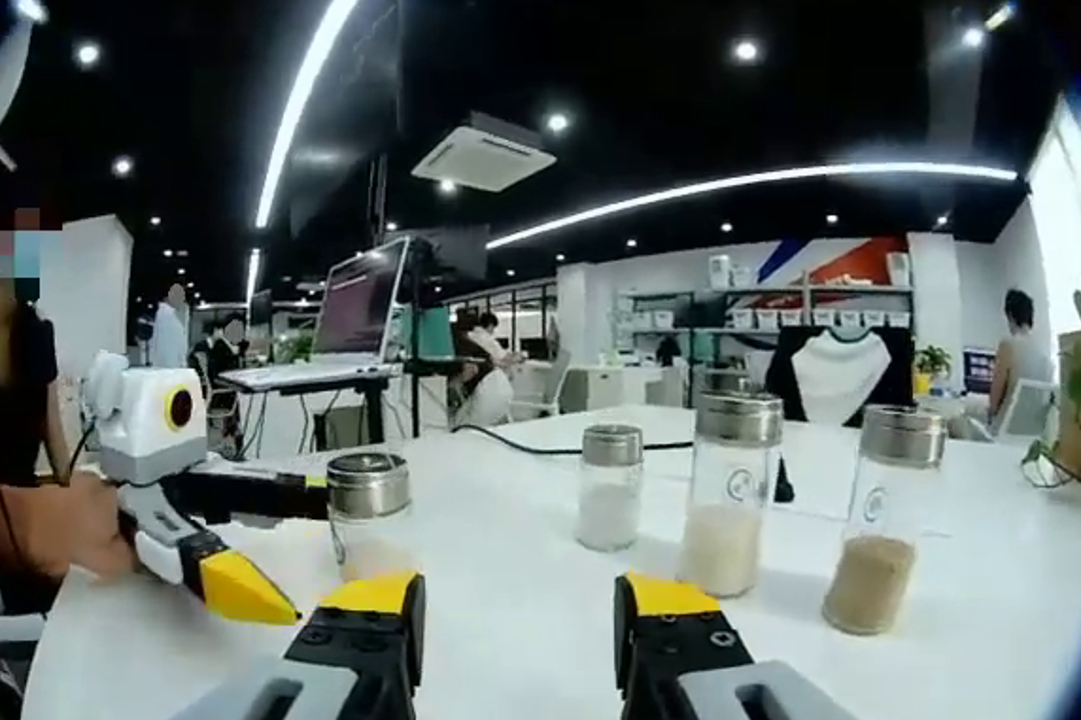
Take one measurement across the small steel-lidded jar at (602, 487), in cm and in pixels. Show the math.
Actual size ≈ 4.3 cm
Opposite edges: (581, 486), (640, 489)
Size in pixels = √((640 − 581)² + (489 − 486)²) = 59 px
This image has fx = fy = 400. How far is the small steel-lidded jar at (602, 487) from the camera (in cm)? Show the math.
Distance from the camera = focal length × actual size ÷ size in pixels = 400 × 4.3 ÷ 59 = 29.2 cm
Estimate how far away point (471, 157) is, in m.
2.82
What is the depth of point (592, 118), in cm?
272.7
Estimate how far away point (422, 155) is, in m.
3.10
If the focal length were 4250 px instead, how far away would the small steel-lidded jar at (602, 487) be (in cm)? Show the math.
Distance from the camera = focal length × actual size ÷ size in pixels = 4250 × 4.3 ÷ 59 = 309.7 cm
